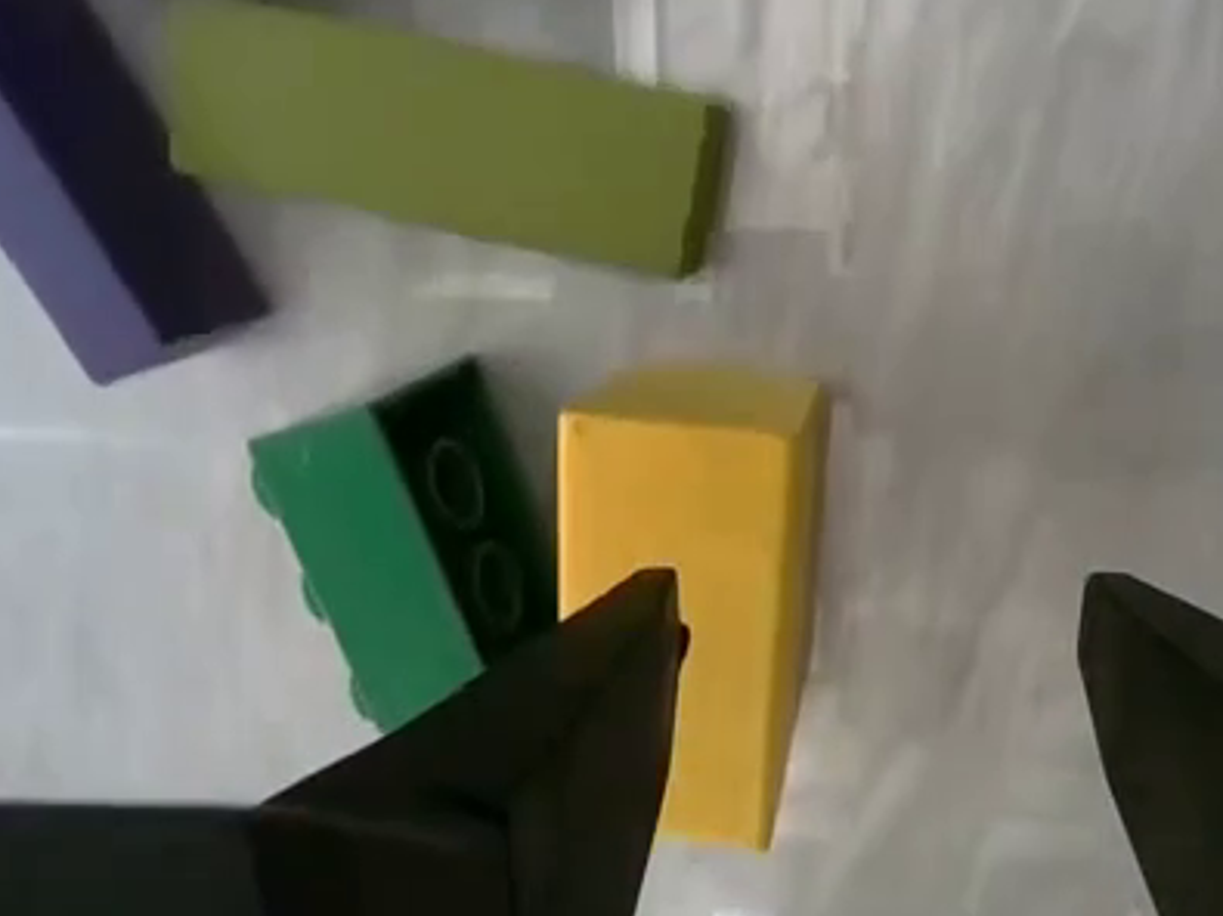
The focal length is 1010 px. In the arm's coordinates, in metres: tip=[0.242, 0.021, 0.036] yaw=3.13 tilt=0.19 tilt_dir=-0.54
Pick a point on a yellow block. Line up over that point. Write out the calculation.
Yellow block: pixel (698, 570)
Where the gripper would land: (879, 508)
Error right in the picture ≈ -0.021 m
Error up in the picture ≈ 0.001 m
Picture right, in the arm's axes = (cos(yaw), sin(yaw)) = (cos(3.13), sin(3.13)) = (-1.000, 0.012)
Picture up, in the arm's axes = (-sin(yaw), cos(yaw)) = (-0.012, -1.000)
Move = error right × picture right + error up × picture up = -0.021 × (-1.000, 0.012) + 0.001 × (-0.012, -1.000) = (0.021, -0.001) m
Goal = tip + move = (0.242, 0.021) + (0.021, -0.001) = (0.263, 0.020) m
Distance to move = √(0.021² + (-0.001)²) = 0.021 m
Already lined up (within 0.02 m)? 0.021 ≥ 0.02, so no
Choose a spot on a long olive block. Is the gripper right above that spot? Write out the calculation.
Long olive block: pixel (450, 137)
Where the gripper would land: (879, 508)
Error right in the picture ≈ -0.055 m
Error up in the picture ≈ 0.053 m
Picture right, in the arm's axes = (cos(yaw), sin(yaw)) = (cos(3.13), sin(3.13)) = (-1.000, 0.012)
Picture up, in the arm's axes = (-sin(yaw), cos(yaw)) = (-0.012, -1.000)
Move = error right × picture right + error up × picture up = -0.055 × (-1.000, 0.012) + 0.053 × (-0.012, -1.000) = (0.054, -0.054) m
Goal = tip + move = (0.242, 0.021) + (0.054, -0.054) = (0.296, -0.033) m
Distance to move = √(0.054² + (-0.054)²) = 0.076 m
Lined up (within 0.02 m)? 0.076 ≥ 0.02, so no
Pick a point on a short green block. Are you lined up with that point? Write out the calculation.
Short green block: pixel (400, 570)
Where the gripper would land: (879, 508)
Error right in the picture ≈ -0.061 m
Error up in the picture ≈ -0.002 m
Picture right, in the arm's axes = (cos(yaw), sin(yaw)) = (cos(3.13), sin(3.13)) = (-1.000, 0.012)
Picture up, in the arm's axes = (-sin(yaw), cos(yaw)) = (-0.012, -1.000)
Move = error right × picture right + error up × picture up = -0.061 × (-1.000, 0.012) + (-0.002) × (-0.012, -1.000) = (0.061, 0.001) m
Goal = tip + move = (0.242, 0.021) + (0.061, 0.001) = (0.303, 0.022) m
Distance to move = √(0.061² + 0.001²) = 0.061 m
Lined up (within 0.02 m)? 0.061 ≥ 0.02, so no
